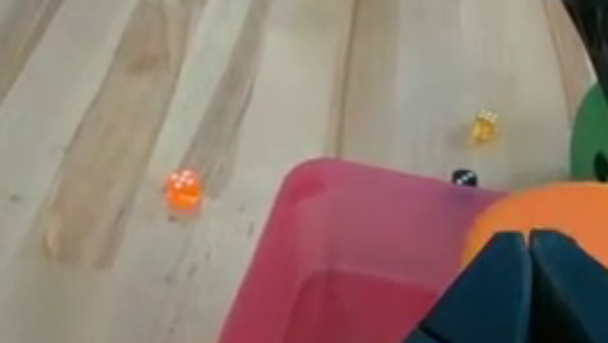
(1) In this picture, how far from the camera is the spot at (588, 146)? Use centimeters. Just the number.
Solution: 37.8
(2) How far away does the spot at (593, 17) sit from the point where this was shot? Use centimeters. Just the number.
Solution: 32.5
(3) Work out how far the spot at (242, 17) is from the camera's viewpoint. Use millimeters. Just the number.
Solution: 519
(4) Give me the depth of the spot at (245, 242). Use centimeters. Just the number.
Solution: 38.9
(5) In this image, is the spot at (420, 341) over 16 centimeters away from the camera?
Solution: no
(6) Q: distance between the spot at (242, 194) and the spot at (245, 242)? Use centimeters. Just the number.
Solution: 3.2
